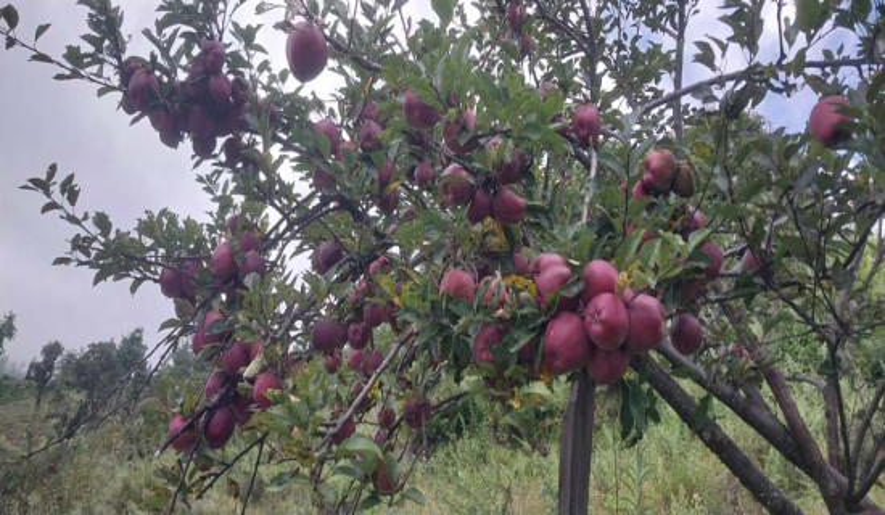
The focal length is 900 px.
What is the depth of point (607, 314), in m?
1.091
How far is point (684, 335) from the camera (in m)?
1.252
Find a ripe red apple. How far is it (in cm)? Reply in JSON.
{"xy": [565, 343], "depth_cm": 110.7}
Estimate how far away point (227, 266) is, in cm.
137.2
